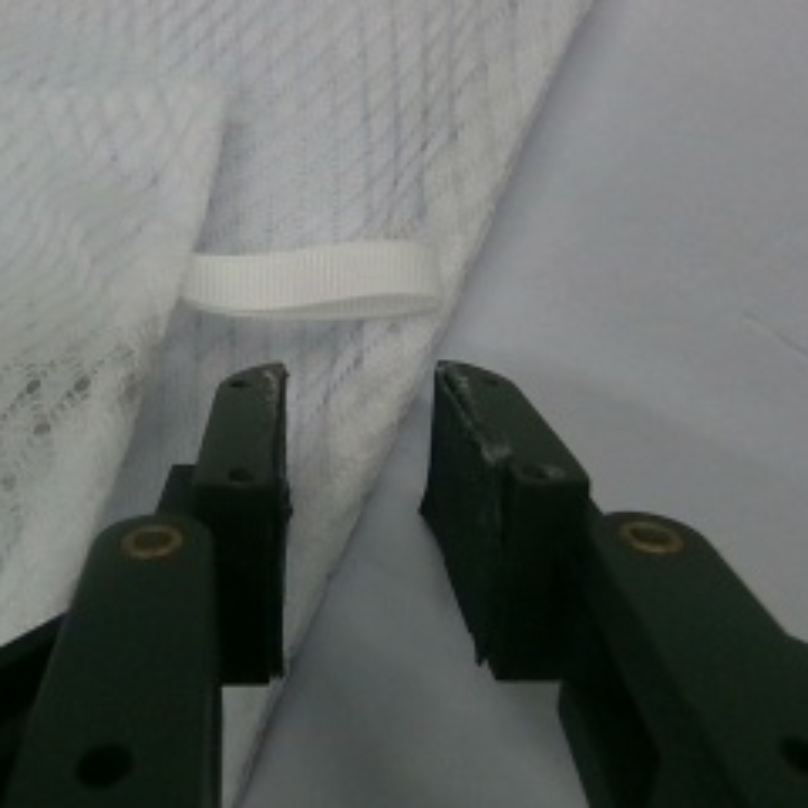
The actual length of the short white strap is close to 40 millimeters.
